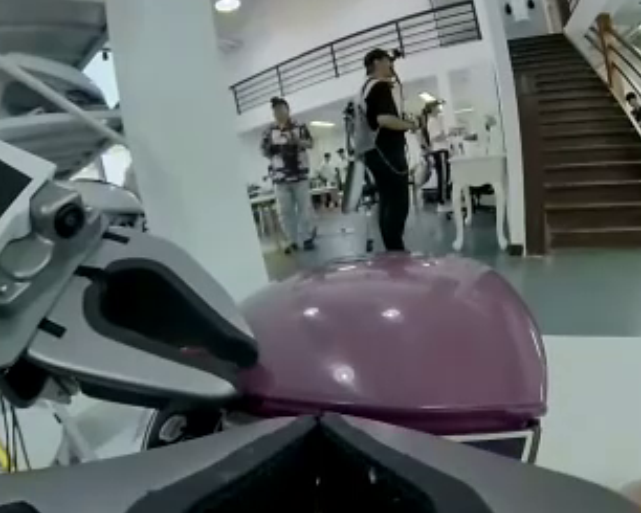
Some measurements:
- What's farther from the viewpoint: point [503, 210] or point [187, 124]?
- Point [503, 210]
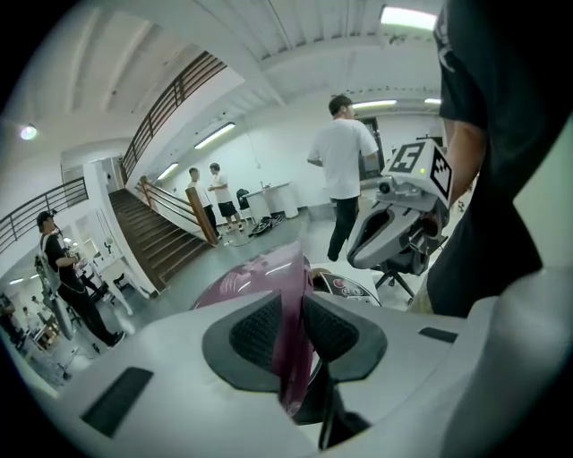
- What's farther from the viewpoint: point [380, 137] or point [395, 285]?
- Point [380, 137]
